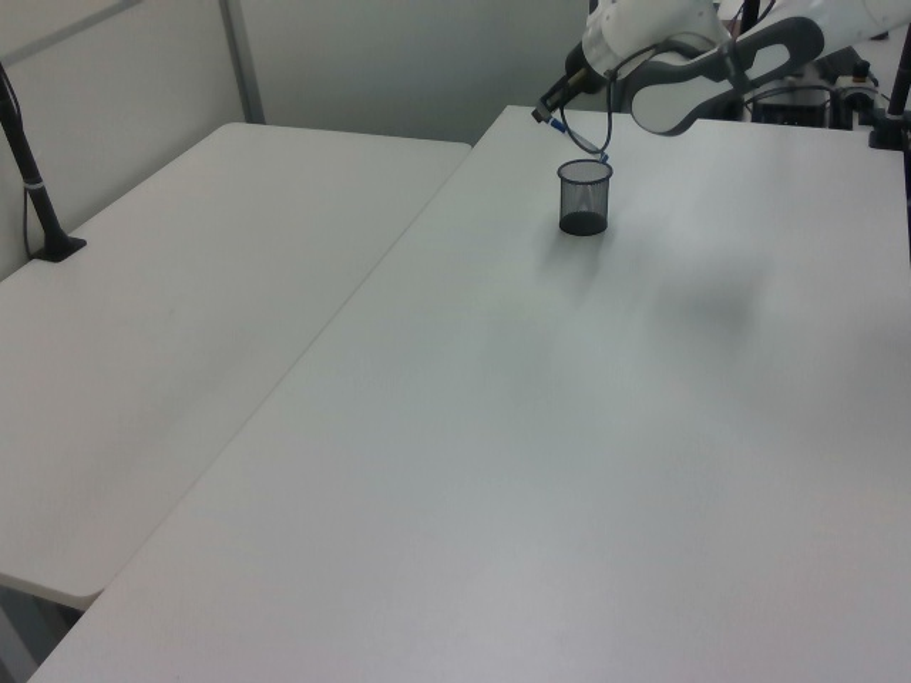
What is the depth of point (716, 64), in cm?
104.4
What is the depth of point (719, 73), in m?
1.048
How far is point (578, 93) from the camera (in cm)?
131.3
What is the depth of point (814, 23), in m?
0.974
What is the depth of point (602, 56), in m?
1.205
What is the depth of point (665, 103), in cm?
110.0
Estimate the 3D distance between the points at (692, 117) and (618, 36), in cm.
16.4
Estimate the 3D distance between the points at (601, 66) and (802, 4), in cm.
30.5
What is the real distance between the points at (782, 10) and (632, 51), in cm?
23.1
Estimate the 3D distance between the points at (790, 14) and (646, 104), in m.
0.199
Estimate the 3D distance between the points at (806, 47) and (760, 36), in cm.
5.2
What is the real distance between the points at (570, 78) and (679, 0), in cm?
22.4
